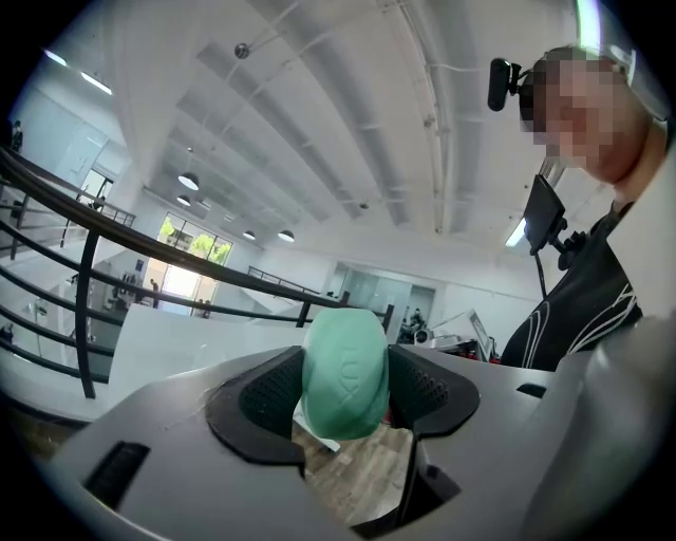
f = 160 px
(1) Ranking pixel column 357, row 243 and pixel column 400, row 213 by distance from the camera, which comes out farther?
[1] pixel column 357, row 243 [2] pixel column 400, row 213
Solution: [1] pixel column 357, row 243
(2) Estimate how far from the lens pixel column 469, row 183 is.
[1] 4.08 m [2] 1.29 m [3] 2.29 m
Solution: [3] 2.29 m
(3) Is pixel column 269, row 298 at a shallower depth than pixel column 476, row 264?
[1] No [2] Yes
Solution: [1] No
